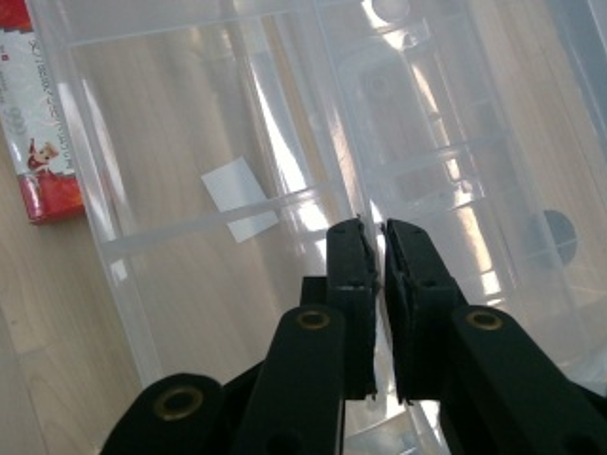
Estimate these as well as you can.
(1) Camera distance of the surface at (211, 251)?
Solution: 0.279 meters.
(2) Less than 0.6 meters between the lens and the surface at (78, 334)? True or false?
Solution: True.
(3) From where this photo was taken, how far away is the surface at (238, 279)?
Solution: 0.279 meters.
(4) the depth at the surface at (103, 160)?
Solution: 0.276 meters.
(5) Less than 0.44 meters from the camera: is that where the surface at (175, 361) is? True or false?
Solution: True.
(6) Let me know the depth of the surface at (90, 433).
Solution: 0.258 meters.
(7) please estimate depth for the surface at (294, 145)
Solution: 0.301 meters.
